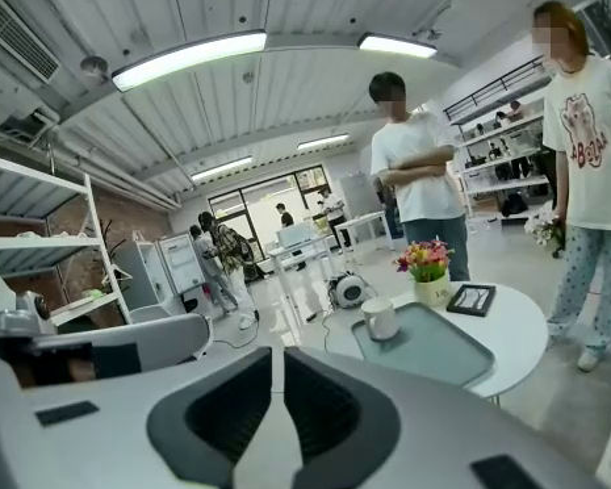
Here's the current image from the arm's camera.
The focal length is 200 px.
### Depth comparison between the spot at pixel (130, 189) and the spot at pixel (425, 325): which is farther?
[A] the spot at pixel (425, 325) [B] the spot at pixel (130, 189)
B

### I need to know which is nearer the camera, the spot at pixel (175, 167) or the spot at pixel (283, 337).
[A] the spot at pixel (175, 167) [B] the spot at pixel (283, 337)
B

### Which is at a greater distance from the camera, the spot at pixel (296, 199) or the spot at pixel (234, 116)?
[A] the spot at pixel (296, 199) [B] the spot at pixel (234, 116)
A

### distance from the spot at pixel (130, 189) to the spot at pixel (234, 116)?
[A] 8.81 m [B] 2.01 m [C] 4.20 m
B

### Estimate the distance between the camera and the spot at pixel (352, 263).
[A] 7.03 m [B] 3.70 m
B

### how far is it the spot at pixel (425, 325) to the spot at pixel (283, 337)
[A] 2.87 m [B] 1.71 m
B

